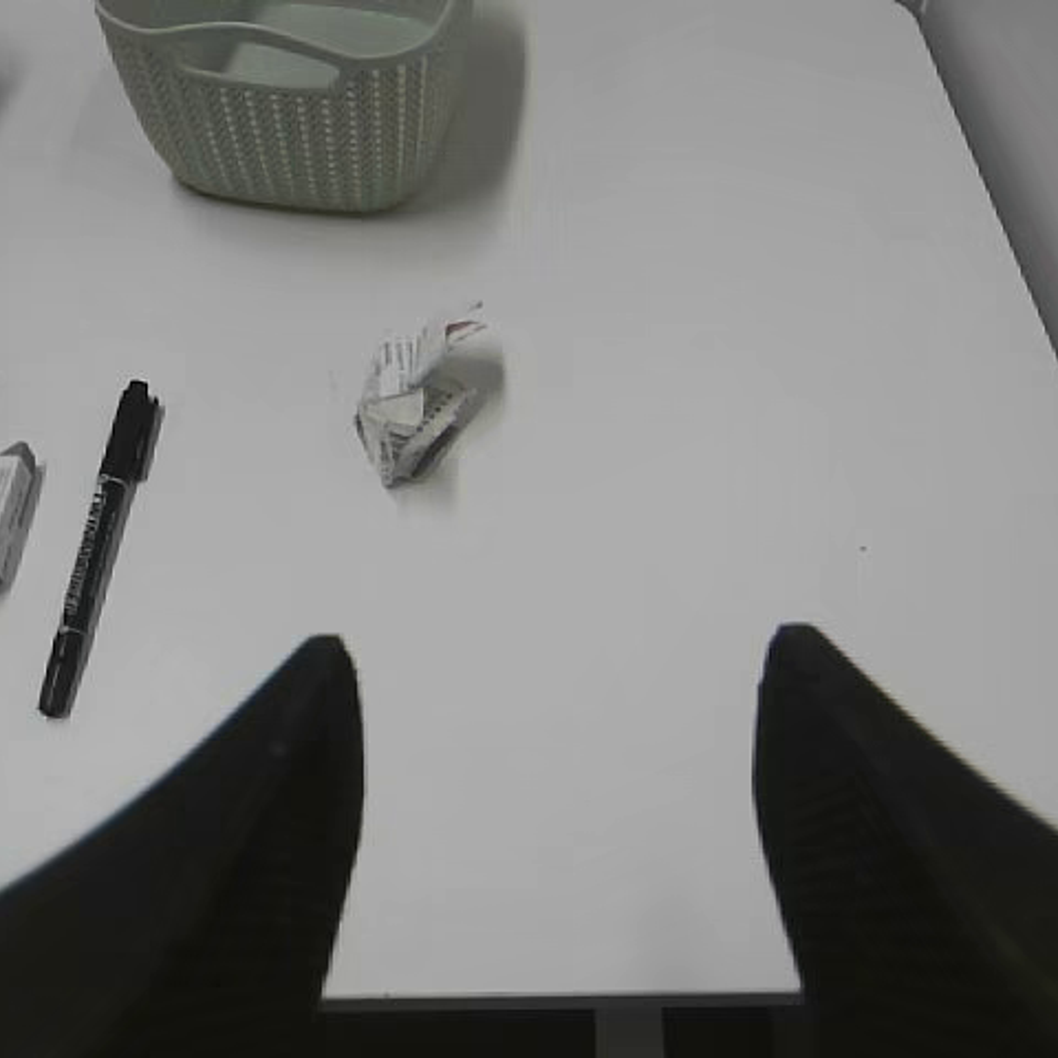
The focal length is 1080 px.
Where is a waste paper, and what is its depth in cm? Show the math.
Location: (413, 397)
Endpoints: (368, 373), (470, 407)
Span in pixels = √((470 - 368)² + (407 - 373)²) = 108 px
Real span ≈ 4.5 cm
Distance from the camera = focal length × real span / span in pixels = 1080 × 4.5 / 108 = 45.0 cm
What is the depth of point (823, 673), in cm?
10.6
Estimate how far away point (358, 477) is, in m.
0.417
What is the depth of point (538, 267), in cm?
49.8
